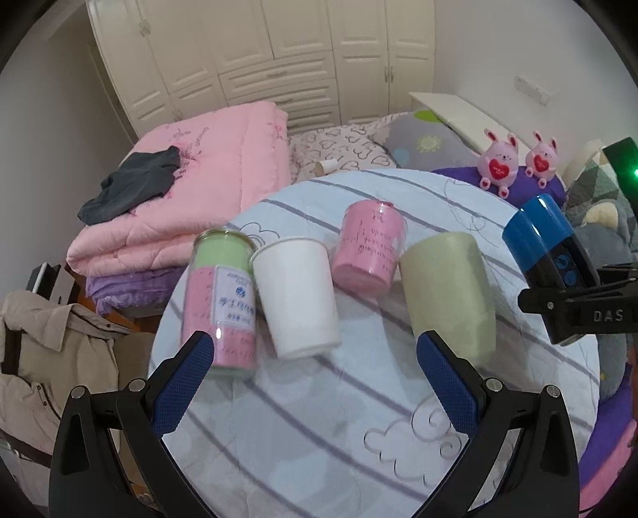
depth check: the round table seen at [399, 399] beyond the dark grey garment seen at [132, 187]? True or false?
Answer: false
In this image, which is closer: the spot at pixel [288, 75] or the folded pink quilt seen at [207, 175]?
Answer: folded pink quilt seen at [207, 175]
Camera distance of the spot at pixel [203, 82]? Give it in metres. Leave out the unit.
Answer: 1.232
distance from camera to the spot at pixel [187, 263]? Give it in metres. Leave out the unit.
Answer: 0.716
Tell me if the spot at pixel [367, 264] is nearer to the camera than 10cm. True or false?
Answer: false
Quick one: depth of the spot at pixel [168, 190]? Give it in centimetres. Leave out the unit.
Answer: 68.4
